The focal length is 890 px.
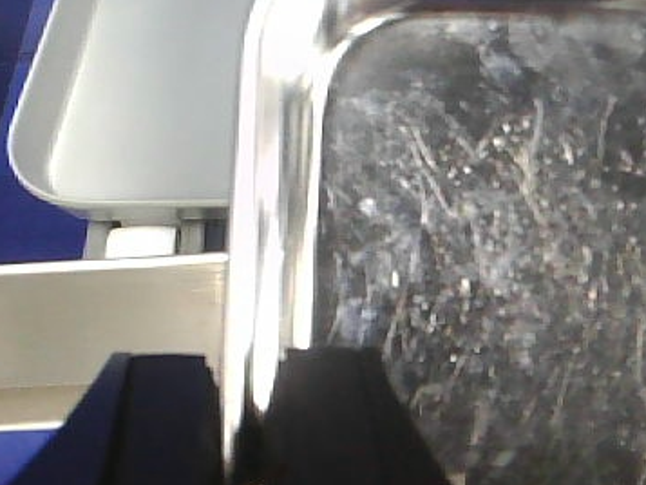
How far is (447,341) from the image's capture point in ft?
0.565

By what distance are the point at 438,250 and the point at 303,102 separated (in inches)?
1.55

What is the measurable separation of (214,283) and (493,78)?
11.8 centimetres

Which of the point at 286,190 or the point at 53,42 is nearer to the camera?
the point at 286,190

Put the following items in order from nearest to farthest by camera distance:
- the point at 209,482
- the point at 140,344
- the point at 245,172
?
the point at 209,482 < the point at 245,172 < the point at 140,344

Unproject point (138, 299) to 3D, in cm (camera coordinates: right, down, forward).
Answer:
(-5.6, 1.7, 27.2)

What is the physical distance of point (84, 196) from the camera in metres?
0.307

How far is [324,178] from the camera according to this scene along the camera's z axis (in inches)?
6.83

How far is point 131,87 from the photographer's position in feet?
1.132

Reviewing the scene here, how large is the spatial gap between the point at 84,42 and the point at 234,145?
0.696 feet

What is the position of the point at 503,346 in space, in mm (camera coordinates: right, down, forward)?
(34, 19, 176)

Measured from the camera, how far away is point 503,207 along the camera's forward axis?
18.1cm

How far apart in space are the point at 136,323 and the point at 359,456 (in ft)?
0.649

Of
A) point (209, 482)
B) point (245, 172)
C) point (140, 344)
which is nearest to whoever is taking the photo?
point (209, 482)

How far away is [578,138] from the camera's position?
18.6 cm

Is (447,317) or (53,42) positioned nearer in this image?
(447,317)

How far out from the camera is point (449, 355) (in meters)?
0.172

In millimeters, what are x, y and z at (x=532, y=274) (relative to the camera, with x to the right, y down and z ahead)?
(40, 6, 180)

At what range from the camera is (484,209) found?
180 millimetres

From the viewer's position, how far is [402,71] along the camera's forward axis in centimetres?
18.5

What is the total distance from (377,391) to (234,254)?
0.183ft

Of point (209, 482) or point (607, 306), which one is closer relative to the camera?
point (209, 482)

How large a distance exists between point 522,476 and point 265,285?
0.057 m
